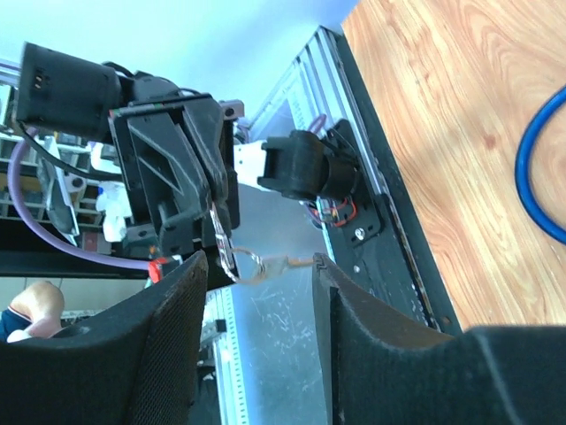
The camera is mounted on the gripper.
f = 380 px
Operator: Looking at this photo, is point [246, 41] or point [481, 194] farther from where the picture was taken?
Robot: point [246, 41]
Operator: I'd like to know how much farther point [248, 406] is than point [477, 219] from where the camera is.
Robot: about 13.3 inches
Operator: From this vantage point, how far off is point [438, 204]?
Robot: about 17.9 inches
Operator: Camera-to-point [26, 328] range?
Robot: about 43.7 inches
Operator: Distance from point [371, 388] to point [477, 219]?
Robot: about 15.9 inches
